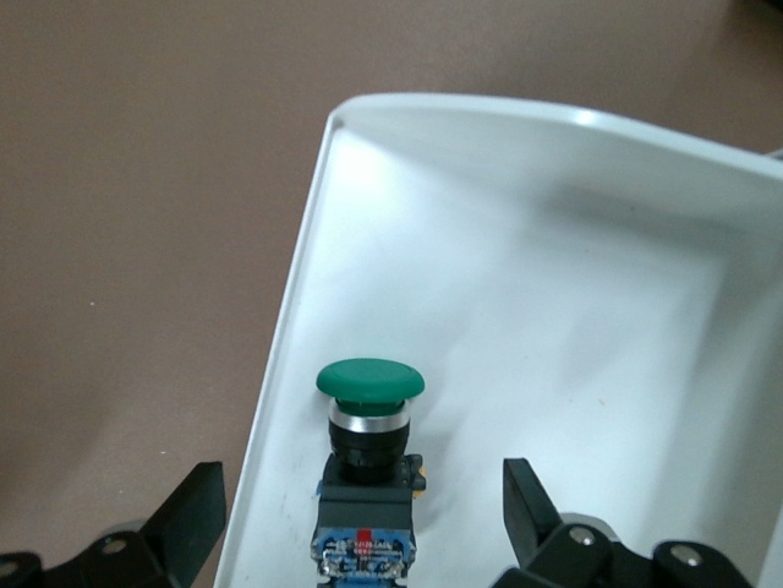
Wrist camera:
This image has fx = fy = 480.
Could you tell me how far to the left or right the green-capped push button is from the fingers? 0.2 centimetres to the right
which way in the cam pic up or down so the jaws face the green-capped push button up
